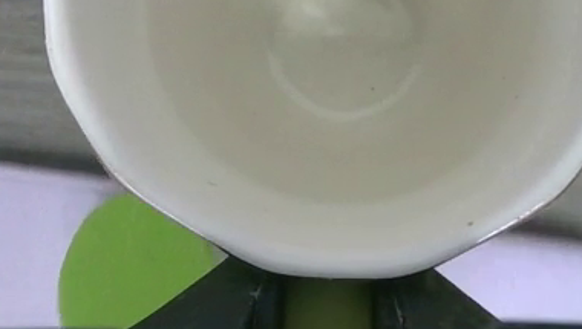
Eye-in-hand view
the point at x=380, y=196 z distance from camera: 3.8 inches.
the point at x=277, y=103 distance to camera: 4.6 inches.
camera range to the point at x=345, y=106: 4.7 inches.
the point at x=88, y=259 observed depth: 8.0 inches.
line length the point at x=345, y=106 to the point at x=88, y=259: 4.6 inches.
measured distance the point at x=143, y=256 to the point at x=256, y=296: 4.3 inches.
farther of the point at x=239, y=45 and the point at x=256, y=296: The point at x=239, y=45.
